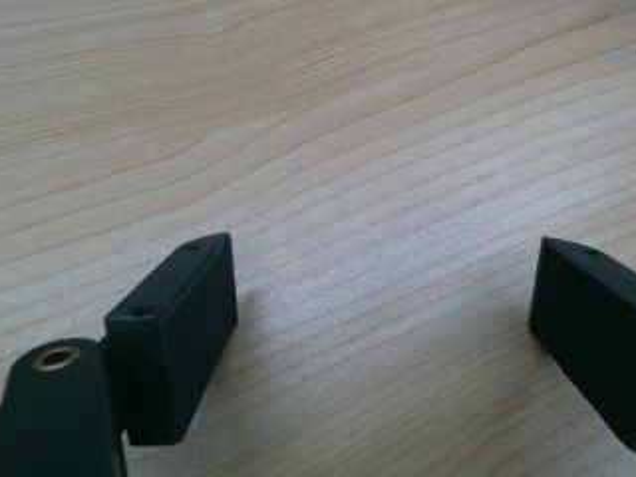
The spot at 80,74 or the spot at 70,235, farther from camera? Format: JSON
=> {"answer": "spot at 80,74"}
camera to the spot at 60,251 distance pls
Use centimetres. Format: JSON
=> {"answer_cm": 12.3}
In terms of depth, which comes first from the camera: the spot at 167,432 or the spot at 617,173? Format: JSON
=> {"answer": "spot at 167,432"}
distance the spot at 617,173 and the spot at 167,432
Use centimetres. Format: JSON
=> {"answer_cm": 14.0}
Give me the depth of the spot at 432,92. Use centimetres. Format: JSON
=> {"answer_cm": 14.5}
Find the real distance, not the image one, between the spot at 70,235 and the spot at 432,92. Use centimetres. Format: JSON
=> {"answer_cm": 12.1}
The spot at 207,416 — depth? Use centimetres. Format: JSON
=> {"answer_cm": 10.3}
